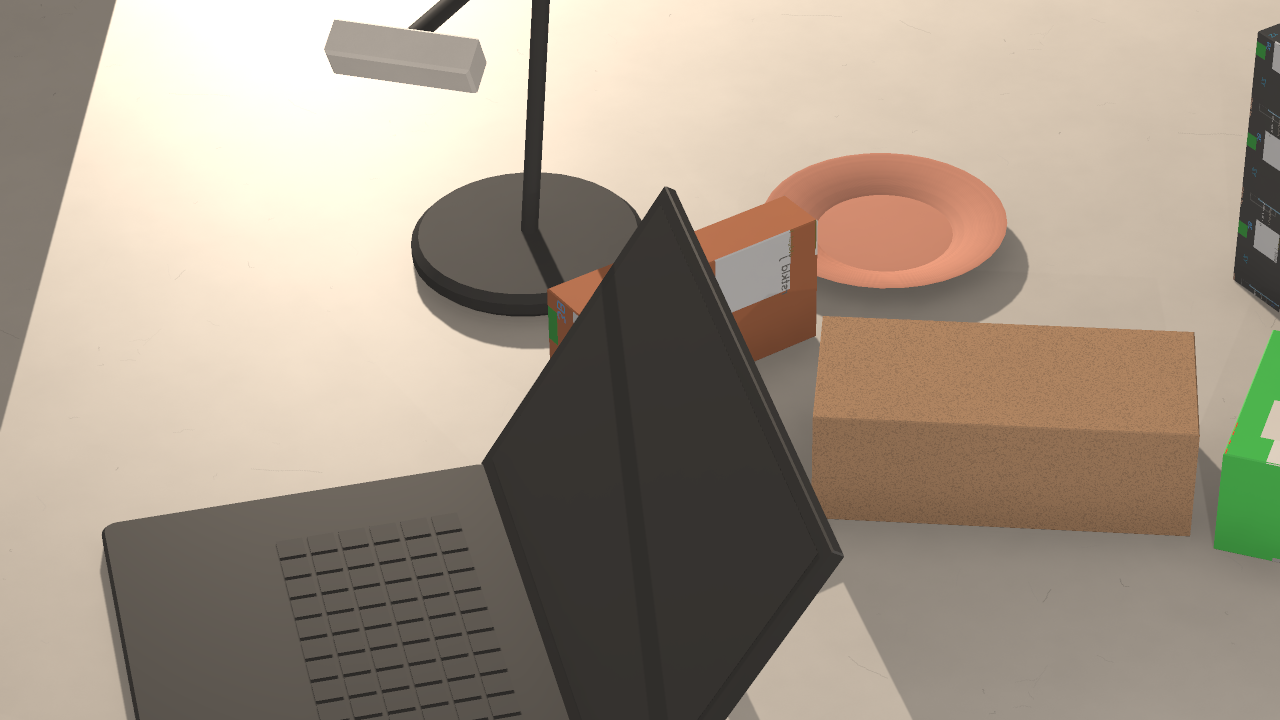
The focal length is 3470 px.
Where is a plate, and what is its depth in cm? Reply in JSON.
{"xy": [896, 219], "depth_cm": 237.4}
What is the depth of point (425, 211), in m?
2.375
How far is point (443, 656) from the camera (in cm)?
199.8
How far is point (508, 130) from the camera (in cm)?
248.3
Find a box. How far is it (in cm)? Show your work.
Pixel: (1006, 425)
Opposite edges: (813, 416), (1199, 434)
Span in the image = √((1199 − 813)² + (434 − 416)²) = 386 px
Actual span ≈ 22.9 cm
Depth = focal length × actual span / span in the image = 3470 × 22.9 / 386 = 205.9 cm
